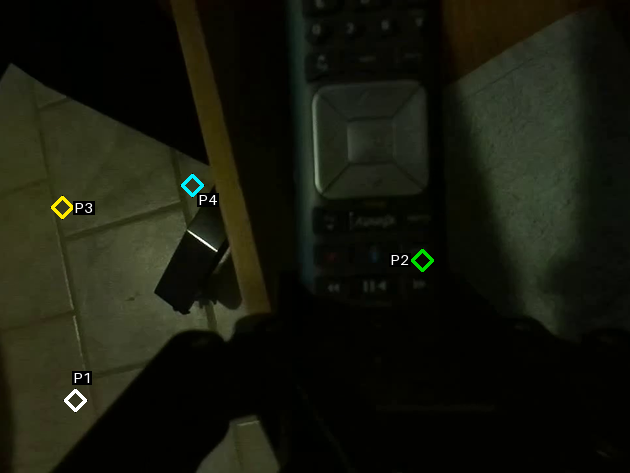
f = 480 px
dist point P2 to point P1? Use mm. 1108
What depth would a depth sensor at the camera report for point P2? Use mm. 145
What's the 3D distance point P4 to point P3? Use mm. 327
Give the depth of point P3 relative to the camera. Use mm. 1054
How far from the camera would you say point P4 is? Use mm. 982
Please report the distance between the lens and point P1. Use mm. 1032
